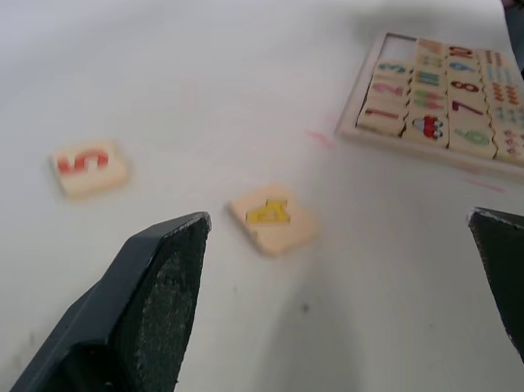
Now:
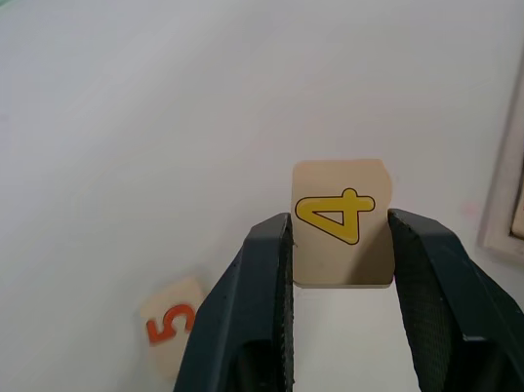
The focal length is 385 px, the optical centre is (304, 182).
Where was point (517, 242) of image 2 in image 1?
[360, 129]
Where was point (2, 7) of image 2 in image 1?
out of view
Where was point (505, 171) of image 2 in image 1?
[354, 98]
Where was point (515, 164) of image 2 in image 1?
[360, 95]
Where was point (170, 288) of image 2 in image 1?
[82, 143]
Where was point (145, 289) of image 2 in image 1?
[55, 146]
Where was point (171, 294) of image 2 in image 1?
[83, 147]
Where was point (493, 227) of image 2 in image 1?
[345, 122]
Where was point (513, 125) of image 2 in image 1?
[360, 79]
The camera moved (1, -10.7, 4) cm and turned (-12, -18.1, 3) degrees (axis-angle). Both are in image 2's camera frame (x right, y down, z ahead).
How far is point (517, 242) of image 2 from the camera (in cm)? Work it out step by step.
Same point in image 1: (360, 129)
Lens distortion: small
Corrected for the turn = (360, 129) rotated by (12, 18.1, -3) degrees = (497, 25)
Shift in y = 25 − 242 = -217 px
Pixels from centre = 25 − 182 = -157 px
Depth = (focal length × move down − pixels from centre × move ahead) ÷ shift = (385 × (-10.7) − (-157) × 4) ÷ (-217) = (-4119.5 − (-628)) ÷ (-217) = -3491.5 ÷ (-217) = 16.1 cm
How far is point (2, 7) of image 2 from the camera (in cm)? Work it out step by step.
Same point in image 1: out of view, so can't triangulate
Depth ≈ 41.5 cm
